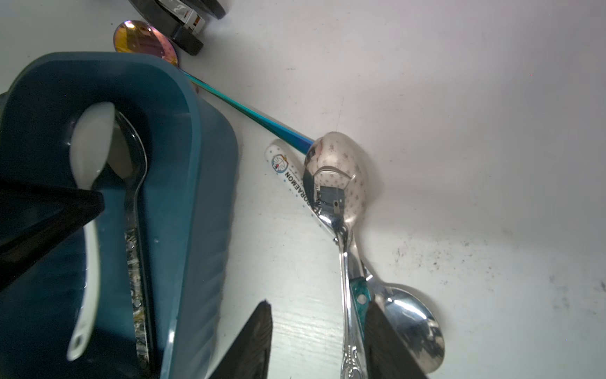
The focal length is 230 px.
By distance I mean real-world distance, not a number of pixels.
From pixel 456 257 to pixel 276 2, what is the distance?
0.228 meters

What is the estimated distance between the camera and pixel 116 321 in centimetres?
21.5

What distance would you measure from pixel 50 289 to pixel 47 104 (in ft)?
0.461

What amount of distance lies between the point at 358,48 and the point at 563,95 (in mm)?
137

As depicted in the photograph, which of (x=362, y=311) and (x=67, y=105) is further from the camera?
(x=67, y=105)

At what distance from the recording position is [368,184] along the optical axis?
171 mm

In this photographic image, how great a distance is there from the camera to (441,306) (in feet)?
0.520

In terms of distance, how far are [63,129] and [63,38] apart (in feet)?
0.384

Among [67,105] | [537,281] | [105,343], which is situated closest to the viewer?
[537,281]

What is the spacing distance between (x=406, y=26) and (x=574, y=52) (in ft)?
0.349

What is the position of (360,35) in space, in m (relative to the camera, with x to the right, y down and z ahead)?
(0.044, -0.110, 0.175)

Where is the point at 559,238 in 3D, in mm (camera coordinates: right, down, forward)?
(161, 29, 144)

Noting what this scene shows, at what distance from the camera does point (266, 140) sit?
0.190 m

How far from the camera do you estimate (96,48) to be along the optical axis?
234mm

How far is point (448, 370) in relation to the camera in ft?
0.515

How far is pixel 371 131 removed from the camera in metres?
0.171

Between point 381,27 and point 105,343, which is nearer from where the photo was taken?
point 381,27

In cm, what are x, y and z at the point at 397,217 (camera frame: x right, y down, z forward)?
(6.8, 1.8, 16.6)

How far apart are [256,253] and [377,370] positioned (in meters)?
0.129

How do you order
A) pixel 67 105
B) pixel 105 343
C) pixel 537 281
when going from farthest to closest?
pixel 105 343 → pixel 67 105 → pixel 537 281

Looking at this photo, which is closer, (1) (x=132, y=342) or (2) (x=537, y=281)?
(2) (x=537, y=281)

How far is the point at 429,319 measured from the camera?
0.509ft

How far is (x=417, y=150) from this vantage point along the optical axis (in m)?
0.164
